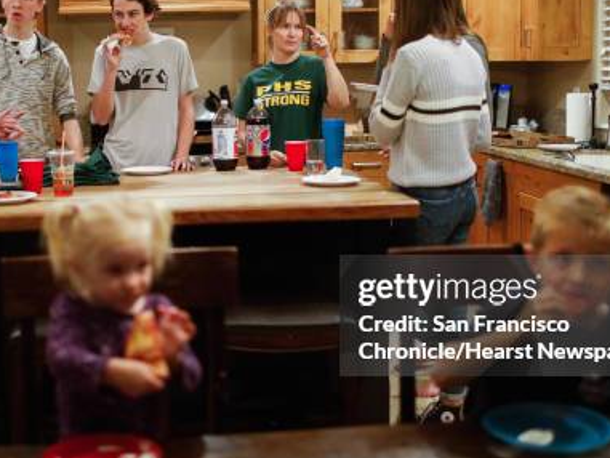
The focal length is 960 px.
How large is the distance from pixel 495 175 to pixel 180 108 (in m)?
1.76

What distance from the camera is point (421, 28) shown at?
2650 mm

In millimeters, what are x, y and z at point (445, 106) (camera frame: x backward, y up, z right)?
(-2645, 334, 383)

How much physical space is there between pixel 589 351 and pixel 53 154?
1.64 meters

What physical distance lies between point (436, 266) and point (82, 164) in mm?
1489

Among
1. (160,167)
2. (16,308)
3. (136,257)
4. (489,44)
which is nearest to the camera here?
(136,257)

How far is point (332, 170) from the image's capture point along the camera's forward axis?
110 inches

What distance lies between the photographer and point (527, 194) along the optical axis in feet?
14.2

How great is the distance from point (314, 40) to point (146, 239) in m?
2.26

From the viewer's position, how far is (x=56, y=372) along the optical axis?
46.9 inches

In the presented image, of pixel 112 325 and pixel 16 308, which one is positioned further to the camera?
pixel 16 308

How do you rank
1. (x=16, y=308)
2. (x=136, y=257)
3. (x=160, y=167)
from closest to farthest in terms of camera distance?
(x=136, y=257) → (x=16, y=308) → (x=160, y=167)

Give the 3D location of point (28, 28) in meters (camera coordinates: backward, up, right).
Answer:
(-3.44, 0.73, -1.01)

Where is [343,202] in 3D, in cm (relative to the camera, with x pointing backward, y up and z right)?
(-239, 7, 9)

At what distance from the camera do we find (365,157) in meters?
4.92

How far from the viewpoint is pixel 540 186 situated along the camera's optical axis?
4.20 m

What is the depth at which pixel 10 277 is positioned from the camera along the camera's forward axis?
4.57 feet

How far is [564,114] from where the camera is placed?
523cm

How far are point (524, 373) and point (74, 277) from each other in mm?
604

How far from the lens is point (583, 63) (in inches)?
199

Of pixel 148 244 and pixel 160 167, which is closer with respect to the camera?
pixel 148 244

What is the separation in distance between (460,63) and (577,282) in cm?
157

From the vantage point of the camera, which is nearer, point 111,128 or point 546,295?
point 546,295
